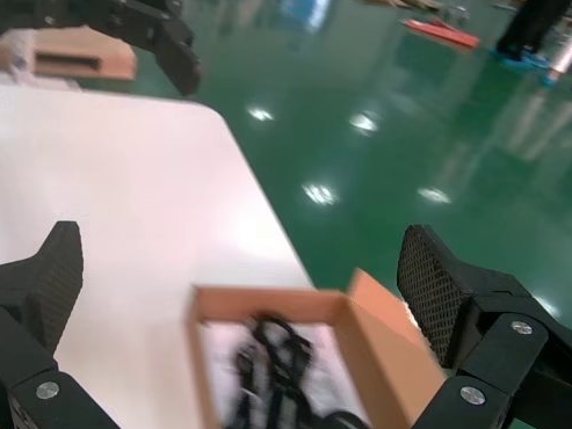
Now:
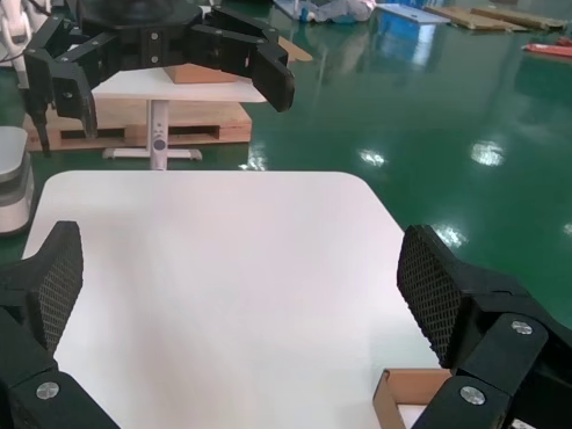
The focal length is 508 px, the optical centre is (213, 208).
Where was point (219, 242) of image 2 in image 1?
[56, 161]
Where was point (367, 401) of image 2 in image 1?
[177, 319]
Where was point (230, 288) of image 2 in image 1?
[58, 207]
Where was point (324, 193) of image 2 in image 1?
[178, 122]
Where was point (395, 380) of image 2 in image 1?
[205, 297]
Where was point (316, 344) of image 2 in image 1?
[139, 267]
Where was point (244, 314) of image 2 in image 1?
hidden
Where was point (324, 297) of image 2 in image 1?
[157, 222]
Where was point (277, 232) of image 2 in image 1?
[121, 156]
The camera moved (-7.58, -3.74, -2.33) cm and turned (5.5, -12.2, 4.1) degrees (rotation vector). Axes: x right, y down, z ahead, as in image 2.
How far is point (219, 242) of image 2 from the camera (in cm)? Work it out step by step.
Match in image 1: (56, 161)
Lens distortion: small
Without the rotation = (56, 161) rotated by (-5.5, 12.2, -4.1) degrees = (168, 218)
Shift in x = 168 - 219 = -51 px
Pixels from centre = 168 - 213 = -45 px
Depth = (focal length * move right - pixels from centre * move ahead) / shift = (508 * (-7.58) - (-45) * (-2.33)) / (-51) = (-3850.64 - 104.85) / (-51) = -3955.49 / (-51) = 77.6 cm
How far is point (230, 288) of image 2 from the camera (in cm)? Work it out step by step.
Match in image 1: (58, 207)
Lens distortion: small
Without the rotation = (58, 207) rotated by (-5.5, 12.2, -4.1) degrees = (172, 262)
Shift in x = 172 - 230 = -58 px
Pixels from centre = 172 - 213 = -41 px
Depth = (focal length * move right - pixels from centre * move ahead) / shift = (508 * (-7.58) - (-41) * (-2.33)) / (-58) = (-3850.64 - 95.53) / (-58) = -3946.17 / (-58) = 68.0 cm
